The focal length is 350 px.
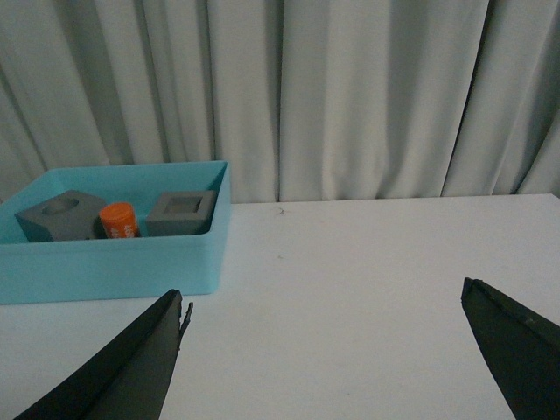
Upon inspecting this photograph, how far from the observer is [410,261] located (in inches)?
21.21

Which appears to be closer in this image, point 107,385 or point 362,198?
point 107,385

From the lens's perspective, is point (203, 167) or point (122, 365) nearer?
point (122, 365)

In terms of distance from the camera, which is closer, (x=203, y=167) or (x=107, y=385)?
(x=107, y=385)

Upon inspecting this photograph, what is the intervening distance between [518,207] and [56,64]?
0.848 m

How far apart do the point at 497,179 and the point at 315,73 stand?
42.7 centimetres

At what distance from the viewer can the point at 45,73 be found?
541 millimetres

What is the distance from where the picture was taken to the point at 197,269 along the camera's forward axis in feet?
1.480

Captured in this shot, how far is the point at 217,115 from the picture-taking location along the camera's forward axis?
23.36 inches

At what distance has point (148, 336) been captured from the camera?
0.079 meters

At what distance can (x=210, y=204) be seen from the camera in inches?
20.67

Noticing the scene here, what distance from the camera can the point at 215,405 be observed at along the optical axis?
0.346 meters

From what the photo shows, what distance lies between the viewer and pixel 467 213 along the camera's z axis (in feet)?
2.139

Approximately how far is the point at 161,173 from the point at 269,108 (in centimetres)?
22.6

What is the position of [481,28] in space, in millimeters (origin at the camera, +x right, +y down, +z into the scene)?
(298, -275, 511)

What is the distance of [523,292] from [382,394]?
0.271 meters

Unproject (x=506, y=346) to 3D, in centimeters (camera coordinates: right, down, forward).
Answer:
(5.5, 3.2, 8.3)
